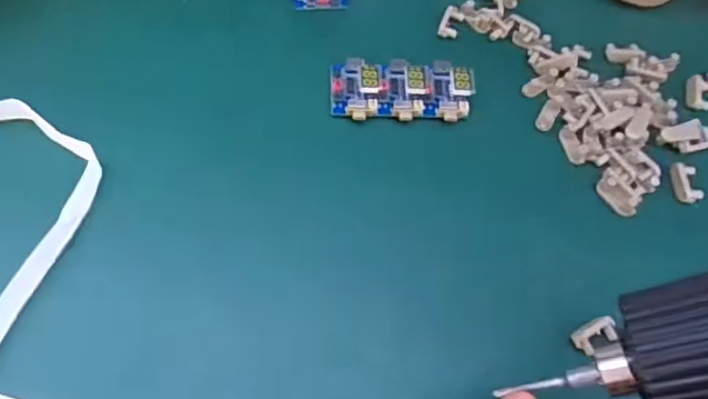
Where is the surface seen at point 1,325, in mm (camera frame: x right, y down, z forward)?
(-140, 50, 236)

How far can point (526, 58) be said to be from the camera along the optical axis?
12.59 inches

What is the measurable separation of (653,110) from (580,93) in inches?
1.32

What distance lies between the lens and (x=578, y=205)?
295mm

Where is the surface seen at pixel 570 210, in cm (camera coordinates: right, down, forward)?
(9.9, 0.5, 29.5)

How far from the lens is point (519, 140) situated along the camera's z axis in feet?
0.991

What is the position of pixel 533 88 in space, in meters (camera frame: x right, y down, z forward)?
(0.087, -0.055, 0.310)

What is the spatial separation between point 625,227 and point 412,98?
0.367ft

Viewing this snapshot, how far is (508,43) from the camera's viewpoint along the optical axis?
12.71 inches

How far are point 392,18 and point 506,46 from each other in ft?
0.198

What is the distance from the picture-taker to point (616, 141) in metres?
0.299

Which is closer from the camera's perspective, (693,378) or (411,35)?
(693,378)

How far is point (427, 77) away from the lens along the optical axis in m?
0.305

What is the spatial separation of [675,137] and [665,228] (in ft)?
0.145

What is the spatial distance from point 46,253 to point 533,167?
0.725 ft

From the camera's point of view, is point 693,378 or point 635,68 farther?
point 635,68

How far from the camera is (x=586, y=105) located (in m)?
0.307

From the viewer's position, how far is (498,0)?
329 mm

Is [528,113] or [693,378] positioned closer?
[693,378]

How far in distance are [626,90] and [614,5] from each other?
2.60 inches

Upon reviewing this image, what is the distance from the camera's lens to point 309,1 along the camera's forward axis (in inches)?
12.67
